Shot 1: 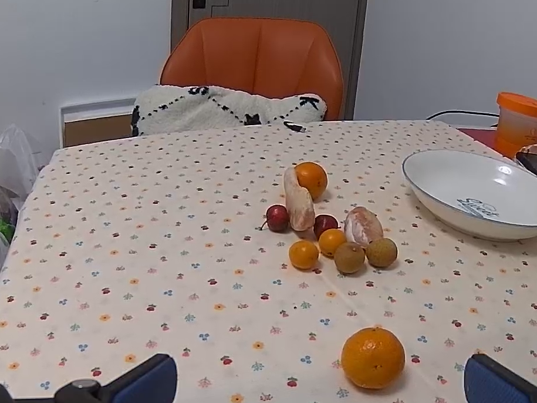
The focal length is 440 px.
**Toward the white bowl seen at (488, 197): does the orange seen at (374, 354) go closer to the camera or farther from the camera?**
farther

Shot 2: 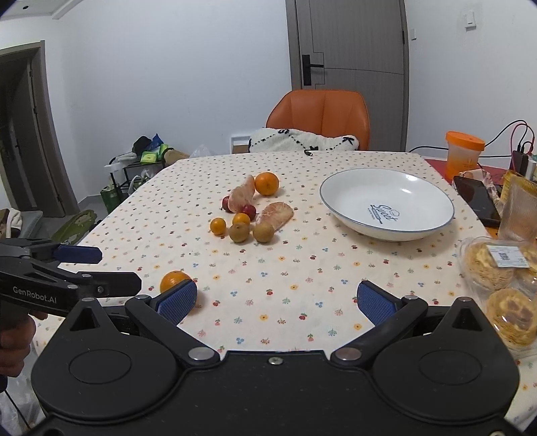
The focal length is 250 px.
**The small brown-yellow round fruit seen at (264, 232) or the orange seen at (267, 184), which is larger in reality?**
the orange

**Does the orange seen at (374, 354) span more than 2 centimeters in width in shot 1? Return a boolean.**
true

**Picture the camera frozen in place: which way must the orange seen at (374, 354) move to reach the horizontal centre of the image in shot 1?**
left

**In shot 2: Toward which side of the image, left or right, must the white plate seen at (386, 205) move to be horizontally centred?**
left

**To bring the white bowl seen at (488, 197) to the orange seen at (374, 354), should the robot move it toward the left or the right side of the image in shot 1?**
left

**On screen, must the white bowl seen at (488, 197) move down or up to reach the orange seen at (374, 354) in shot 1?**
down

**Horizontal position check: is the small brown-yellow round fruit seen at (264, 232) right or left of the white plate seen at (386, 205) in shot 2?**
left

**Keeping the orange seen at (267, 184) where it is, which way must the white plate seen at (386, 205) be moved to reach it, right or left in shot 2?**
left

